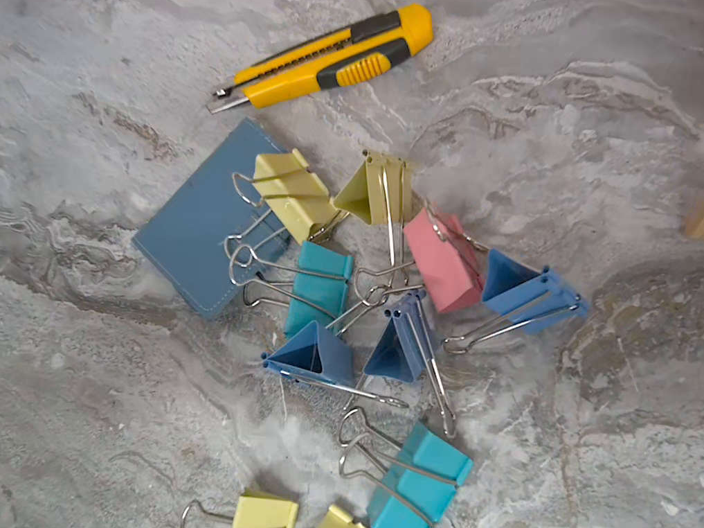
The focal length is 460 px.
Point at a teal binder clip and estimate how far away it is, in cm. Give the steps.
Pixel: (423, 478)
Opposite edges: (338, 443), (447, 507)
Apparent size = sqrt((447 - 338)**2 + (507 - 443)**2) = 126 px
Actual size ~ 6.8 cm
Depth = focal length * actual size / apparent size = 460 * 6.8 / 126 = 24.8 cm
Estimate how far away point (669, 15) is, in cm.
27.7
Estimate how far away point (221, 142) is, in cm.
30.7
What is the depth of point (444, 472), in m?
0.232
